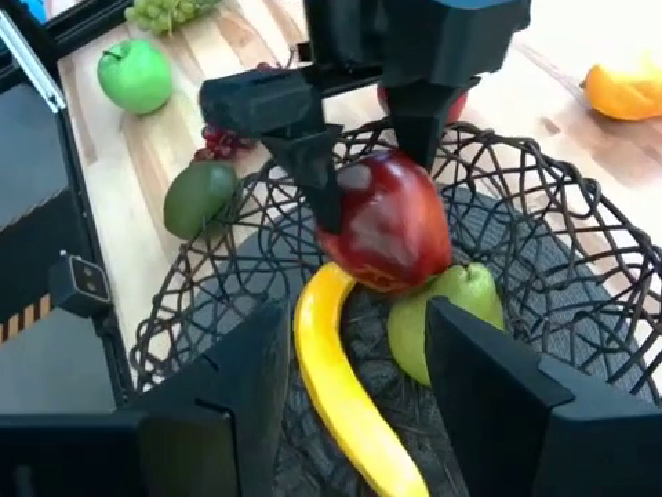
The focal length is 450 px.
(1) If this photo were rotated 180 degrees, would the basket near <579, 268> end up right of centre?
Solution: no
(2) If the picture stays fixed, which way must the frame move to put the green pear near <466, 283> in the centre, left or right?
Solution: right
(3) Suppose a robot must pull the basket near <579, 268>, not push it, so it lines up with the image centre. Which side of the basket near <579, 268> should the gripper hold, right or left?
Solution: left
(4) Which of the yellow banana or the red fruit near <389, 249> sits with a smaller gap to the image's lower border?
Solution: the yellow banana
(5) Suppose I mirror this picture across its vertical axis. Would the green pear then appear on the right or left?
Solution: left
